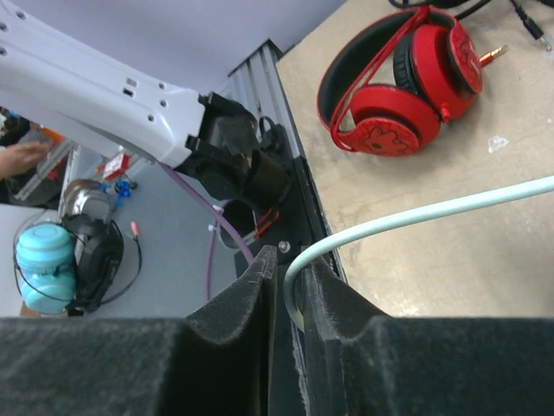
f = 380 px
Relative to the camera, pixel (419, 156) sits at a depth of 37.1 centimeters.
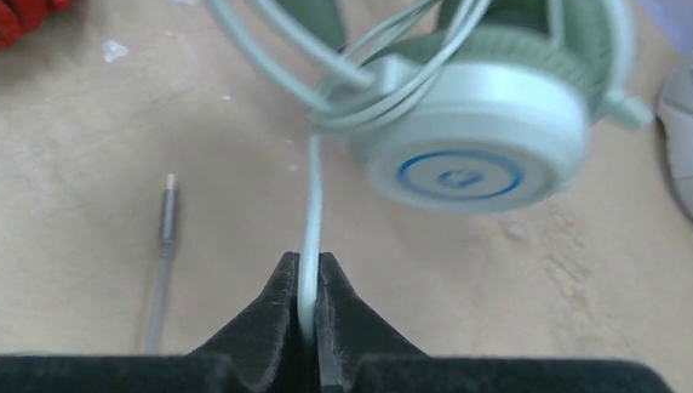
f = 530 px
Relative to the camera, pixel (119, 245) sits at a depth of 32.9 centimeters.
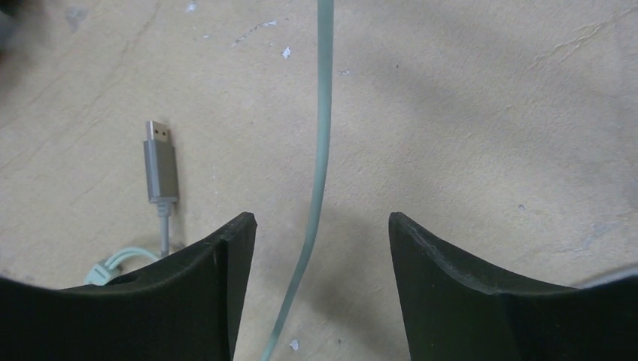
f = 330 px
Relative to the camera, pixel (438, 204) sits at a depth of 17.1 centimeters.
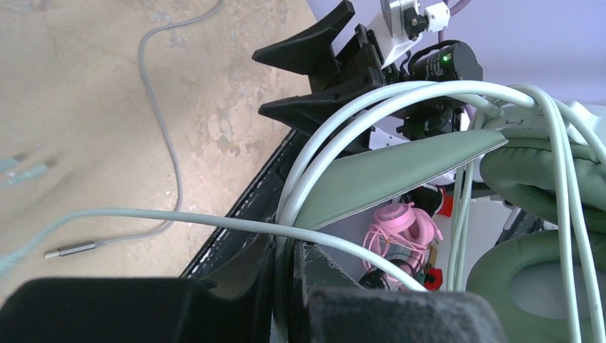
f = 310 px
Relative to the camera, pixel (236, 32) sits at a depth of 55.0 centimeters.
